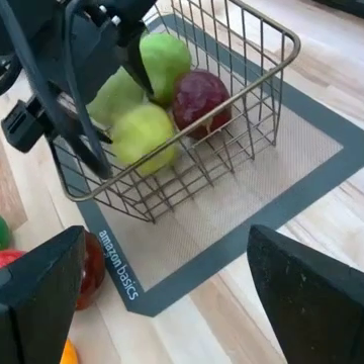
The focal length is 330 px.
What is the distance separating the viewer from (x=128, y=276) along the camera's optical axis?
340mm

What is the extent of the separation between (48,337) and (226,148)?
332 mm

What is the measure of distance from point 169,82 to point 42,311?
1.277 feet

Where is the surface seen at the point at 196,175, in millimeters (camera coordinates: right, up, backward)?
(15, 7, -380)

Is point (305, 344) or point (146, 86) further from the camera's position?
point (146, 86)

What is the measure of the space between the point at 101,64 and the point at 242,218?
19.8cm

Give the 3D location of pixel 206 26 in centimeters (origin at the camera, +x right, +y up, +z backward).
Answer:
(3.6, 23.8, -51.6)

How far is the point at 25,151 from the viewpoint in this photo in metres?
0.28

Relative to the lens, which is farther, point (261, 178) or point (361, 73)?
point (361, 73)

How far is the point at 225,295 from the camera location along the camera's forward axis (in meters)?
0.30

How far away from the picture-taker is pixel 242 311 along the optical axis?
0.961ft

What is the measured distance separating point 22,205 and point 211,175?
0.27m

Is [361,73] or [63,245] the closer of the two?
[63,245]

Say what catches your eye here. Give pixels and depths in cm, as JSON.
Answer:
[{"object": "maroon apple", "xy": [199, 96], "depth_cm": 35.6}, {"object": "yellow-green fruit", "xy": [138, 136], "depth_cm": 34.5}]

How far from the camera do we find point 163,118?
35.7 centimetres

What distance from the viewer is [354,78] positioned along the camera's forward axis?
1.258ft

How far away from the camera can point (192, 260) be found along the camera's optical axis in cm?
32.9

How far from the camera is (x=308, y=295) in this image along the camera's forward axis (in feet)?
0.26
